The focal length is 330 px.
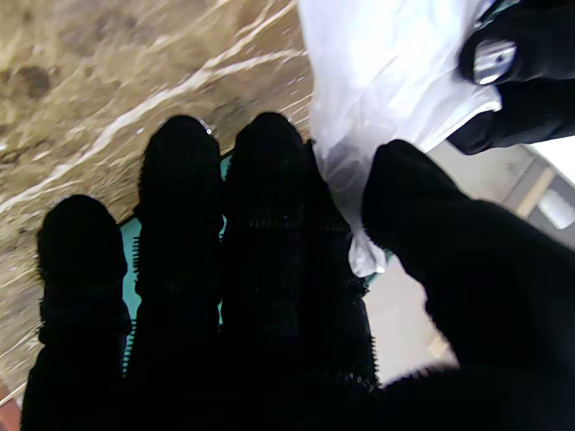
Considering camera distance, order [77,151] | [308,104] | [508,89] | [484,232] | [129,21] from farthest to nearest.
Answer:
[308,104] > [508,89] > [77,151] > [129,21] > [484,232]

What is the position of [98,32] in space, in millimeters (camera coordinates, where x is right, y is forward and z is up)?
(-61, 100, 60)

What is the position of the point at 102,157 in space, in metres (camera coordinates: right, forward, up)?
(-0.089, 0.149, 0.028)

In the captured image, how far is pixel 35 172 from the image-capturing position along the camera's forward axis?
0.12m

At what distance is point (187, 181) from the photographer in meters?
0.07

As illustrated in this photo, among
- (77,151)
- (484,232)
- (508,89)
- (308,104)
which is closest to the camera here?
(484,232)

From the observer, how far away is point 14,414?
1.397 ft

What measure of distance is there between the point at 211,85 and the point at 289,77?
0.278 ft

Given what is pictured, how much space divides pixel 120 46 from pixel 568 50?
158 millimetres

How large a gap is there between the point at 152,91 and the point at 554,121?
18.9cm

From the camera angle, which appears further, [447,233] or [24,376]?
[24,376]

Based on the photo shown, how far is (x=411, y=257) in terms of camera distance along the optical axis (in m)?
0.08

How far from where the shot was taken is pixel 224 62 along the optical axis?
16.4cm

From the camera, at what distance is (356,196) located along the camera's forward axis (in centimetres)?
10.1

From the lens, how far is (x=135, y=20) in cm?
10.6

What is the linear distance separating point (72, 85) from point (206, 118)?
0.303 ft

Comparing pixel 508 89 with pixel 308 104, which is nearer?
pixel 508 89

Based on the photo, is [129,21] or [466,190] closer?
[129,21]

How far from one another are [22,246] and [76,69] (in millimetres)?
106

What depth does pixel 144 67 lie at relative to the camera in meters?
0.13

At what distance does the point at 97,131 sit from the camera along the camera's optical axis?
13.3 cm

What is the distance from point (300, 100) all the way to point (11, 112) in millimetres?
234

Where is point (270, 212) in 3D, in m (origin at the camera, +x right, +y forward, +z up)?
(-0.004, 0.079, 0.001)
